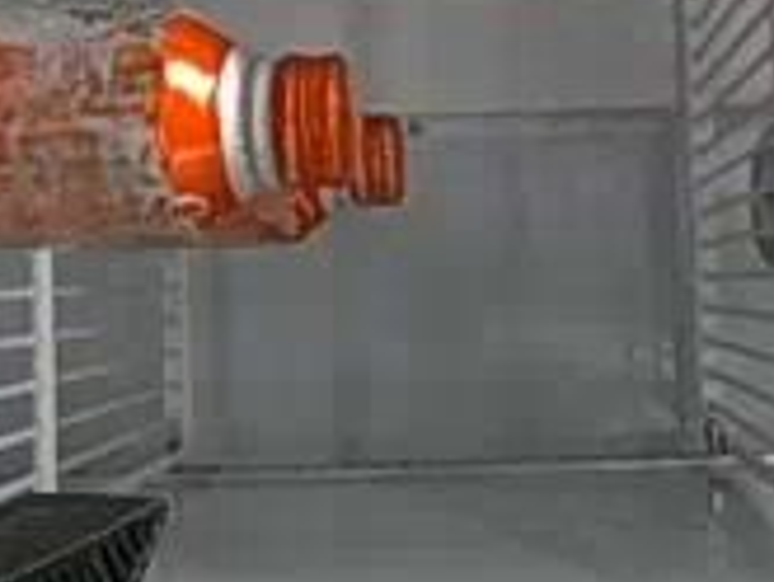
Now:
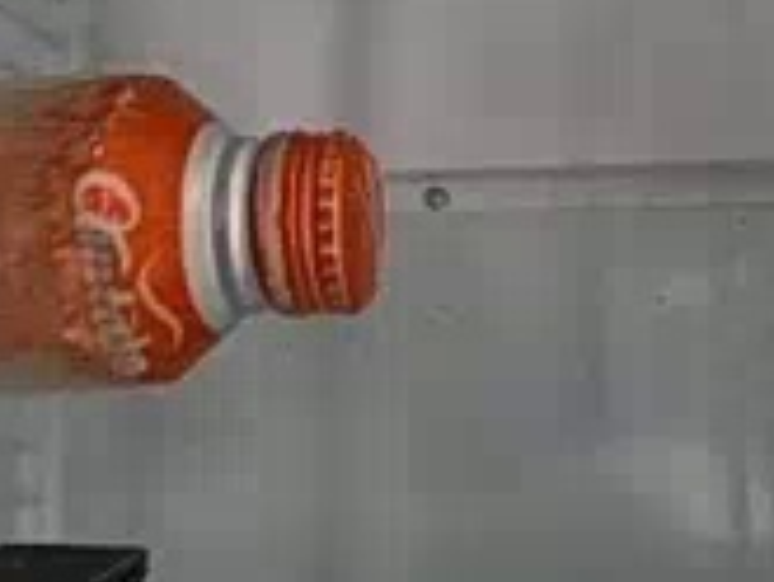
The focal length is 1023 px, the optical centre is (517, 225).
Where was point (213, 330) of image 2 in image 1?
[327, 215]
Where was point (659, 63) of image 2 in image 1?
[556, 45]
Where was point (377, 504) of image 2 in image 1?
[382, 325]
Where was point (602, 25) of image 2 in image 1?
[521, 20]
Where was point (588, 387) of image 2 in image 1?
[513, 251]
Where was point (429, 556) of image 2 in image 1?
[415, 355]
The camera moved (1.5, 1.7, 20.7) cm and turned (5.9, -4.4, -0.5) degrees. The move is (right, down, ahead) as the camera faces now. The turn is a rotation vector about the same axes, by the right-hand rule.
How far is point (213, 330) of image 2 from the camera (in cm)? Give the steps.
In image 1: (327, 215)
Lens distortion: small
Corrected for the turn = (327, 215) rotated by (-5.9, 4.4, 0.5) degrees = (406, 319)
Shift in x = 406 - 213 = 193 px
Pixels from centre = 406 - 517 = -111 px
Depth = (focal length * move right - pixels from centre * move ahead) / shift = (1023 * 1.5 - (-111) * 20.7) / 193 = (1534.5 - (-2297.7)) / 193 = 3832.2 / 193 = 19.9 cm
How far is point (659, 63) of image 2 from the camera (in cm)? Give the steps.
In image 1: (556, 45)
Lens distortion: small
Corrected for the turn = (556, 45) rotated by (-5.9, 4.4, 0.5) degrees = (635, 152)
Shift in y = 152 - 63 = 89 px
Pixels from centre = 152 - 225 = -73 px
Depth = (focal length * move down - pixels from centre * move ahead) / shift = (1023 * 1.7 - (-73) * 20.7) / 89 = (1739.1 - (-1511.1)) / 89 = 3250.2 / 89 = 36.5 cm
